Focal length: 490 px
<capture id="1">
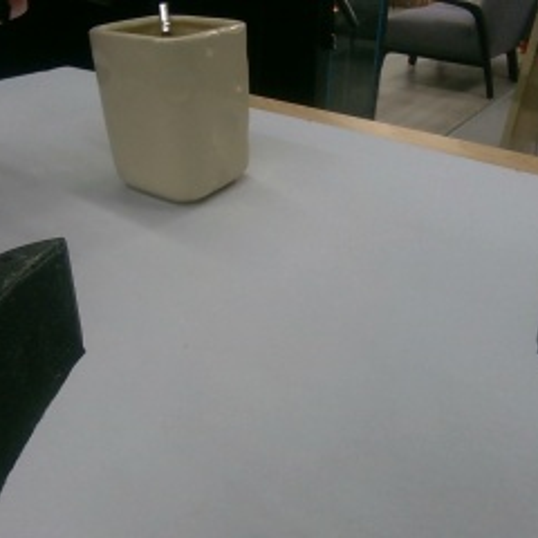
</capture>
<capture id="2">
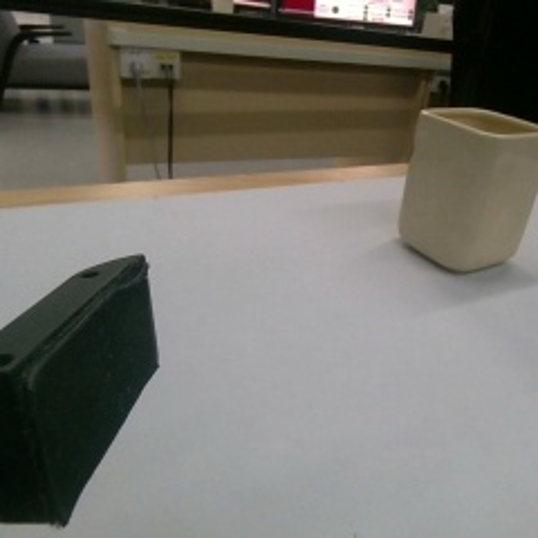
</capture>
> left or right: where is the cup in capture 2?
right
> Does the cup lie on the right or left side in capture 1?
left
